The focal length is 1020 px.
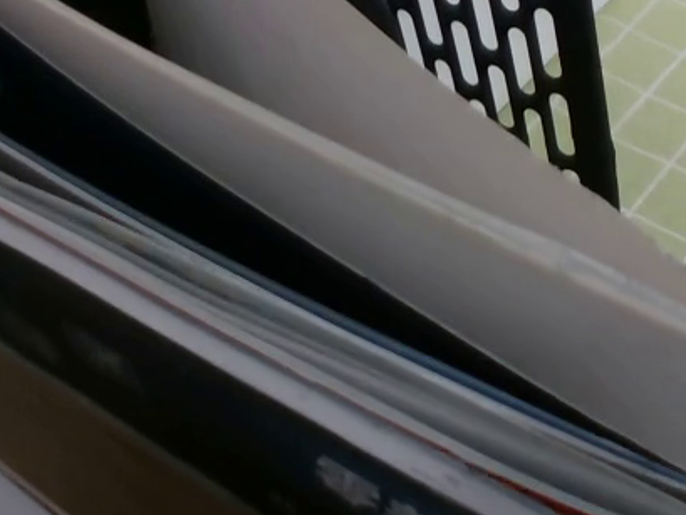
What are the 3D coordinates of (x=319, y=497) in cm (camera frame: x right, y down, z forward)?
(-0.3, 3.5, 15.2)

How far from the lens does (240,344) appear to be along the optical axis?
0.142 meters

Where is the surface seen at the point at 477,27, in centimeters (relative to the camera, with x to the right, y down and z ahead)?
(4.6, -7.9, 34.6)

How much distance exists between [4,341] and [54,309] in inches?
1.56

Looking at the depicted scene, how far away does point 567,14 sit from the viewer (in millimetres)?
315

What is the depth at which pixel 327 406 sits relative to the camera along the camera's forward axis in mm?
135

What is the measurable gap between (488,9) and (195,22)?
10.9cm

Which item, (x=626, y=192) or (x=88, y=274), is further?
(x=626, y=192)

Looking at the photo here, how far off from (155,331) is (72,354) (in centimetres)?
3.8

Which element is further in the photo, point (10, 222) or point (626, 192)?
point (626, 192)

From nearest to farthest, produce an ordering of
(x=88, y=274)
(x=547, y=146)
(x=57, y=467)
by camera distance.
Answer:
1. (x=88, y=274)
2. (x=57, y=467)
3. (x=547, y=146)

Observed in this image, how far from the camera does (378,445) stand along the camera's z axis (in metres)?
0.132

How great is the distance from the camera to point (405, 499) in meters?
0.134

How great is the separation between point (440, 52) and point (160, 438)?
0.221 m

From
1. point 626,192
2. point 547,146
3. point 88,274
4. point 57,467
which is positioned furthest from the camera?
point 626,192

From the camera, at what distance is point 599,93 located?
329 millimetres

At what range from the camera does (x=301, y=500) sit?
0.158 m

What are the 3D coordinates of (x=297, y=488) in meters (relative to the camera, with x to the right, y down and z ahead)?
(-0.007, 0.035, 0.155)

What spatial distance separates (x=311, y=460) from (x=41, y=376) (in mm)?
74

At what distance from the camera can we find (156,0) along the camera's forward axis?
0.957 feet

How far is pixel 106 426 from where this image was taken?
0.191 m
